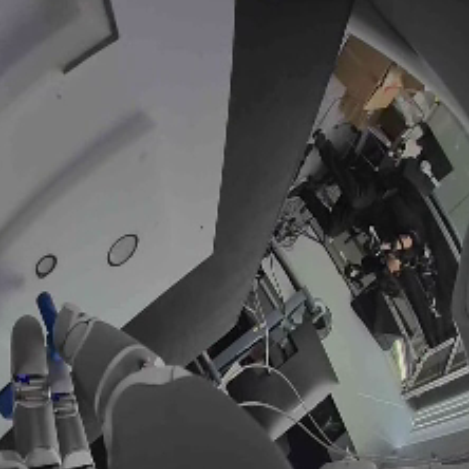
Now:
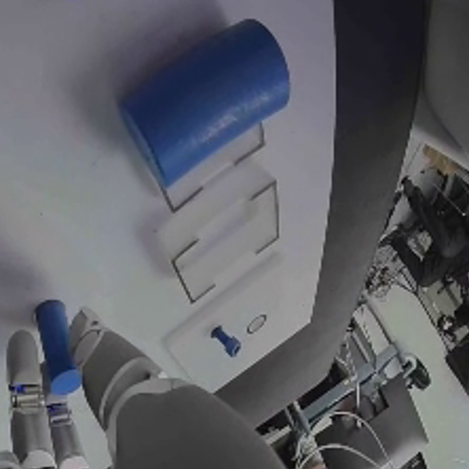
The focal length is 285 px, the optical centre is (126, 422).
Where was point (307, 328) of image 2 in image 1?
[209, 268]
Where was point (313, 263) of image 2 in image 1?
[214, 157]
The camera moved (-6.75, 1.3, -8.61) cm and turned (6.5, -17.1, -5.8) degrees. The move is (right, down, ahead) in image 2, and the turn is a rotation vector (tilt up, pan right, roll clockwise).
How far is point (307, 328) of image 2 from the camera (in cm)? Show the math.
In image 1: (209, 268)
Lens distortion: too large to triangulate
Depth by eye ≈ 32.8 cm
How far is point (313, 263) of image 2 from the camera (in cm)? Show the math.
In image 1: (214, 157)
Lens distortion: too large to triangulate
Depth by eye ≈ 21.7 cm
